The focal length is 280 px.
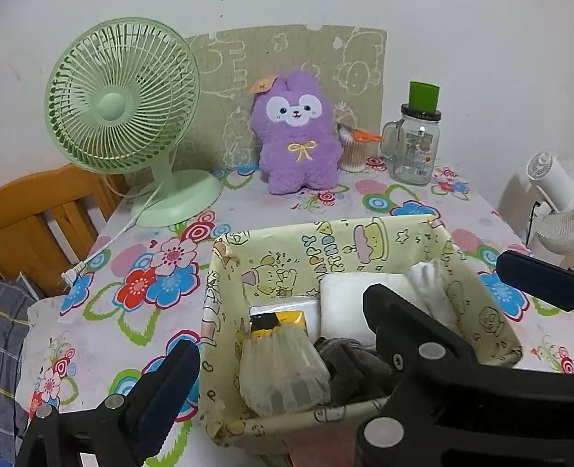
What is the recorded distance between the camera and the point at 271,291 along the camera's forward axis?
25.6cm

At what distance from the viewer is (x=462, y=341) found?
6.2 centimetres

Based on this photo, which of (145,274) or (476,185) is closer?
(145,274)

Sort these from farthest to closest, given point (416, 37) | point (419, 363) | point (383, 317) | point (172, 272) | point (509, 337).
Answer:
point (416, 37)
point (172, 272)
point (509, 337)
point (383, 317)
point (419, 363)

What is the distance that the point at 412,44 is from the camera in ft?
1.411

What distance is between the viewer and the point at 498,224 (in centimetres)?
37.2

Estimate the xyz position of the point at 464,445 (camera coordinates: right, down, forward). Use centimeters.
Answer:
(3.4, 4.0, 3.4)

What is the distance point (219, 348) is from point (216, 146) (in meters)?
0.467

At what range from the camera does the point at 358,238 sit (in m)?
0.234

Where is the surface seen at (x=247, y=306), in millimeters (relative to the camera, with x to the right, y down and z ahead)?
(-37, 67, 256)

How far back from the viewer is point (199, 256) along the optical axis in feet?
1.174

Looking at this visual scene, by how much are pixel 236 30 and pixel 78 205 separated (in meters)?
0.508

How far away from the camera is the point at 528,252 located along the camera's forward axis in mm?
319

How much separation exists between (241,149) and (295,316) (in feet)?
1.347

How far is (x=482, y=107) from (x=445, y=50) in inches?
6.78

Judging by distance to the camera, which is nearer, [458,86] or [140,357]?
[140,357]

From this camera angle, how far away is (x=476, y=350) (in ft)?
0.517

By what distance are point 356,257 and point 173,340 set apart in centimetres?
19.8

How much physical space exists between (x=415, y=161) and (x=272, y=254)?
0.343 meters

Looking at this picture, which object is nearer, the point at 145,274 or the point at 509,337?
the point at 509,337

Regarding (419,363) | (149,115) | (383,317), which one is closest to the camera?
(419,363)

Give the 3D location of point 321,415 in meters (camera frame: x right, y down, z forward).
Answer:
(0.015, 0.083, 0.109)

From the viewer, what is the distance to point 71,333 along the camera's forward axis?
10.32 inches
